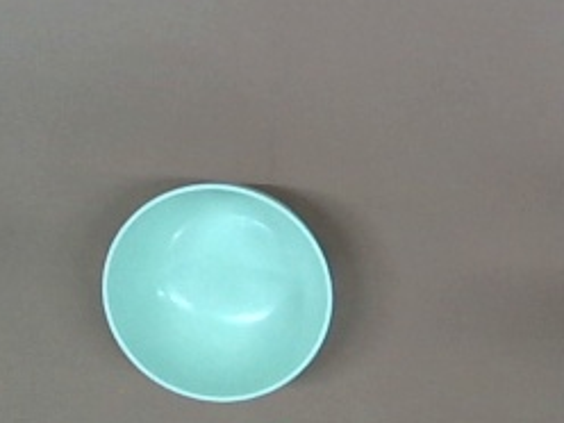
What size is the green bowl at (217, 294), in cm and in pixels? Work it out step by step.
Real size ~ 13.7 cm
Edges: (103, 293), (333, 293)
Size in pixels = 333 - 103 = 230 px
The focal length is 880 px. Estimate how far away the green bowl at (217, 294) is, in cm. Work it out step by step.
Distance from the camera = focal length * real size / size in pixels = 880 * 13.7 / 230 = 52.4 cm
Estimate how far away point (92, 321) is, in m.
0.57
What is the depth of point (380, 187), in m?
0.55
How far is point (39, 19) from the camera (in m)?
0.53
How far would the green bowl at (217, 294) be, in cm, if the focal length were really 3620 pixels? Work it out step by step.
Distance from the camera = focal length * real size / size in pixels = 3620 * 13.7 / 230 = 215.6 cm
